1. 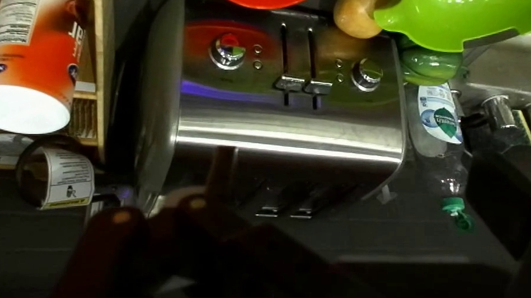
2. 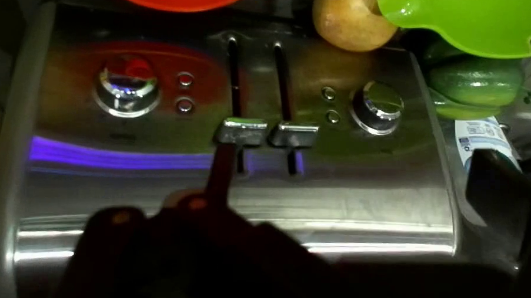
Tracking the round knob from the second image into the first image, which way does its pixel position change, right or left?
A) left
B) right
A
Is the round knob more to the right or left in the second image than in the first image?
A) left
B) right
B
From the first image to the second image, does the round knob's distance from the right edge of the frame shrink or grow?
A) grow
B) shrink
B
